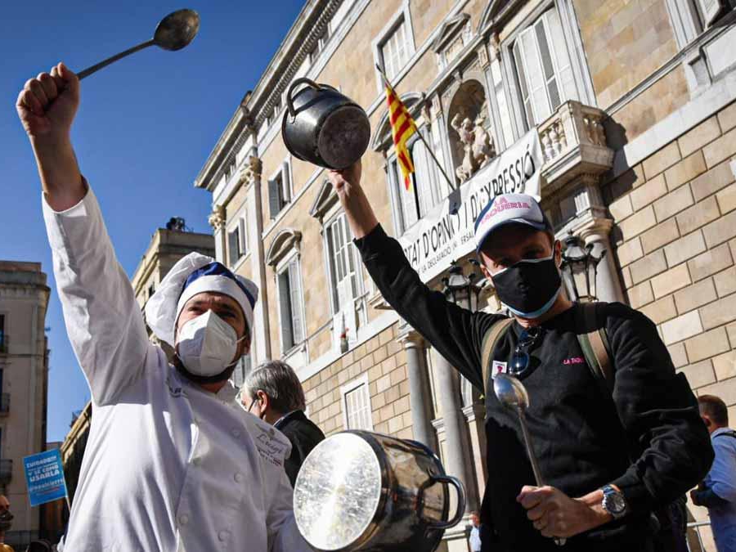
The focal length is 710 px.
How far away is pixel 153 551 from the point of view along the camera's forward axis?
1755 mm

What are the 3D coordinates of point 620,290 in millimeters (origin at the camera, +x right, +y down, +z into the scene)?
(3301, 193, 9512)

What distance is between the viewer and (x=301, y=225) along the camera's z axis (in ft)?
61.6

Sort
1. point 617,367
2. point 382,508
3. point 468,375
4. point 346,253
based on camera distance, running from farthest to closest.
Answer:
point 346,253, point 468,375, point 617,367, point 382,508

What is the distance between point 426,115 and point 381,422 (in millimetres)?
6211

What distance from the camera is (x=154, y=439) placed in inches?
74.8

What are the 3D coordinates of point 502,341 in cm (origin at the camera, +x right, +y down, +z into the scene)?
(45, 22, 239)

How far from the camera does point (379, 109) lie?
50.7 feet

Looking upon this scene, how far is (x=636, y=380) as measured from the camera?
6.39ft

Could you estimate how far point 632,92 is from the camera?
961 cm

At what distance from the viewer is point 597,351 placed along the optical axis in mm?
2086

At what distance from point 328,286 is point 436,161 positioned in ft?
20.3

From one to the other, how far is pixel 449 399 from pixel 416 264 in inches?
95.1

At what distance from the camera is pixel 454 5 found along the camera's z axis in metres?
13.2

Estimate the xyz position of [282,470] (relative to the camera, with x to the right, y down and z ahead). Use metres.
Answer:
(-0.27, 0.61, 2.24)

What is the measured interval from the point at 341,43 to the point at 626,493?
17.2m

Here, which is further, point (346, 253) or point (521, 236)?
point (346, 253)

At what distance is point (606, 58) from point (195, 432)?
968 cm

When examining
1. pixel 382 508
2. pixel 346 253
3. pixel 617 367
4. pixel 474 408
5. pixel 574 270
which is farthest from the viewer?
pixel 346 253

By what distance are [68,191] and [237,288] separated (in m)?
0.69

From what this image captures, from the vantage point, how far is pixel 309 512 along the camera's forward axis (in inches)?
60.6

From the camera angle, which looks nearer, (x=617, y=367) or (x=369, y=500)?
(x=369, y=500)
